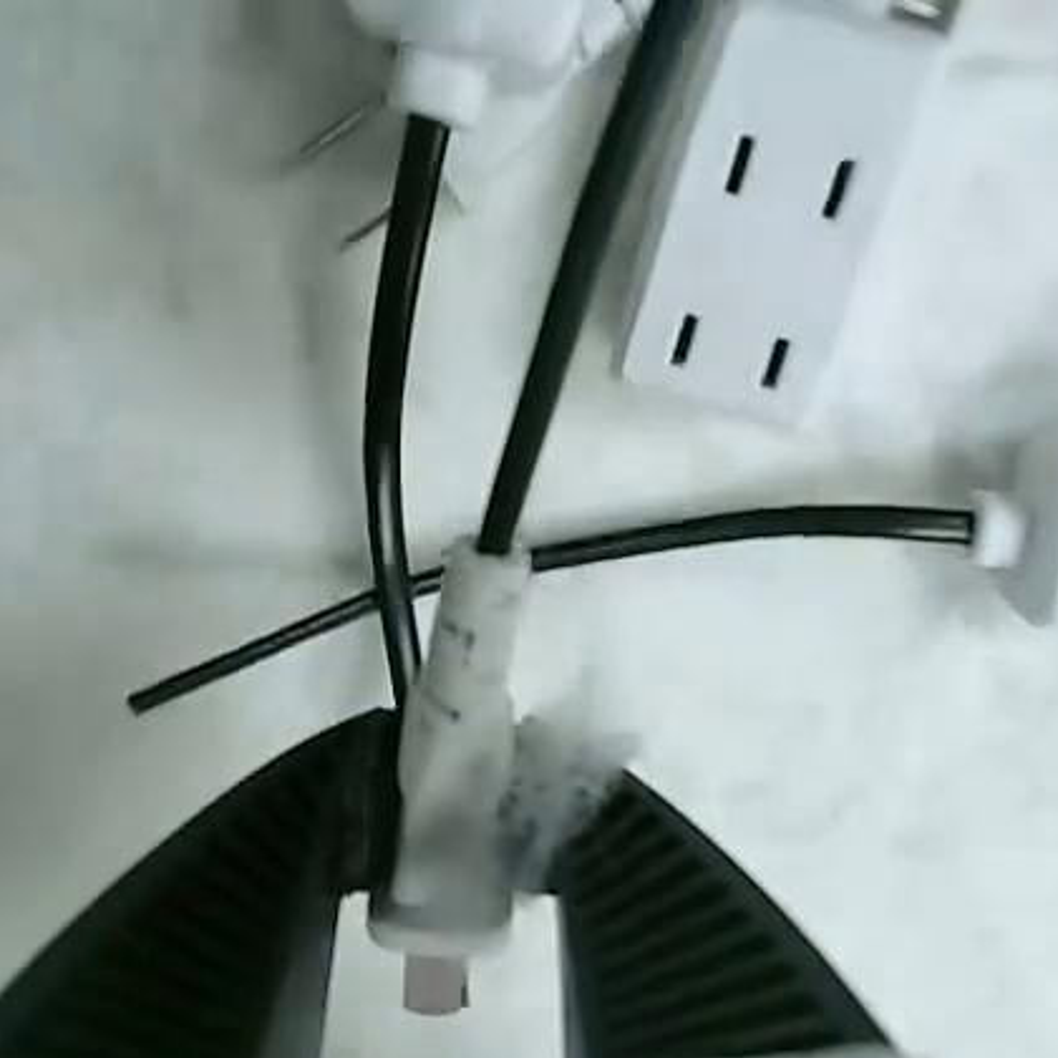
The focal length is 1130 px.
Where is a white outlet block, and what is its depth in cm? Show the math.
Pixel: (809, 102)
Edge pixels: (672, 165), (870, 234)
Span in the image = √((870 − 672)² + (234 − 165)²) = 210 px
True span ≈ 2.5 cm
Distance = focal length × true span ÷ span in the image = 1130 × 2.5 ÷ 210 = 13.5 cm
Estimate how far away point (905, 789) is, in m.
0.19
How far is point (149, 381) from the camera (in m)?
0.17
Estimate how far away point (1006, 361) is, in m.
0.17
